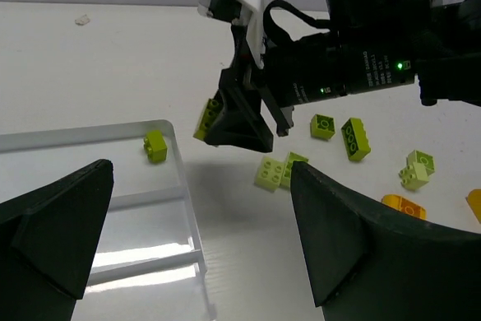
Operator: To get my fingers lined up with the tray at pixel column 147, row 281, which way and how far do I move sideways?
Robot: Roughly 0.067 meters left for the tray at pixel column 147, row 281.
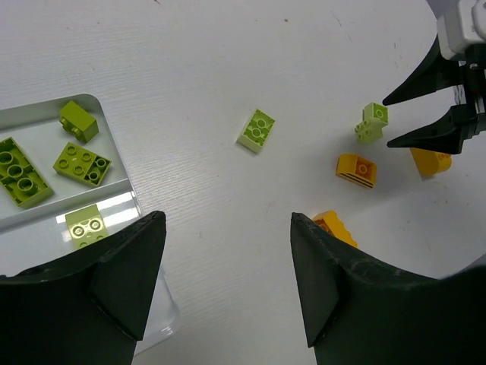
Operator: To get my fingers lined up with the white tray at pixel column 34, row 233, which way and how far do I move sideways?
Robot: Roughly 0.199 meters left for the white tray at pixel column 34, row 233.
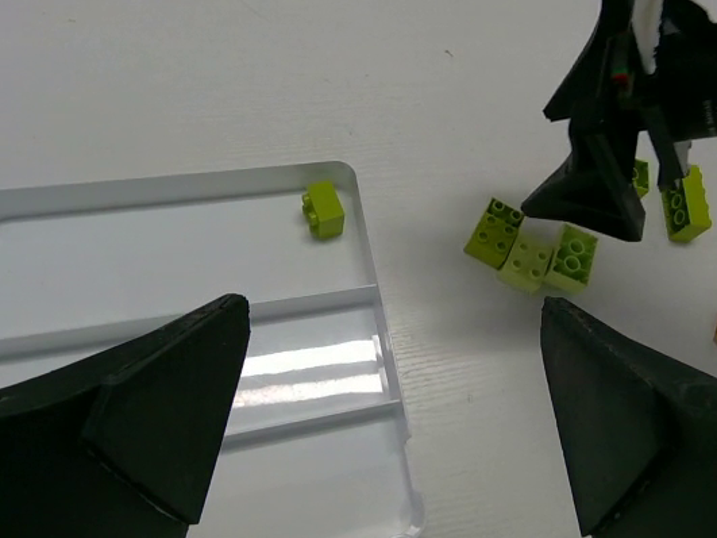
Operator: To get my fingers lined up with the green cube at pixel column 320, row 203, which way and how far do I move sideways?
Robot: Roughly 0.062 meters left for the green cube at pixel column 320, row 203.
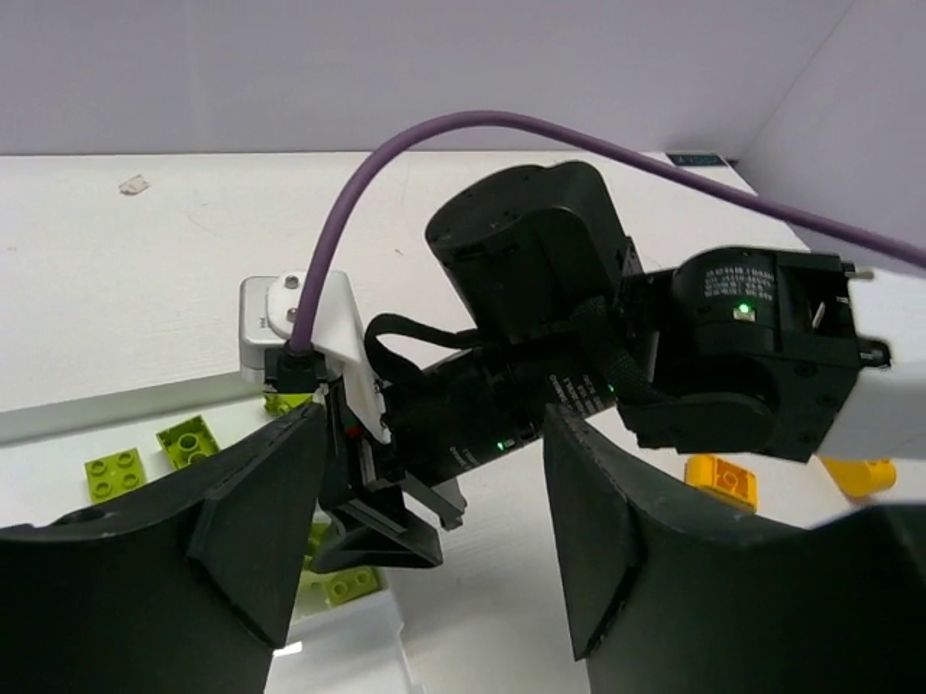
Operator: To get my fingers lined up with the lime green brick at pixel column 117, row 473, which way and how far do I move sideways?
Robot: Roughly 0.215 meters left for the lime green brick at pixel column 117, row 473.
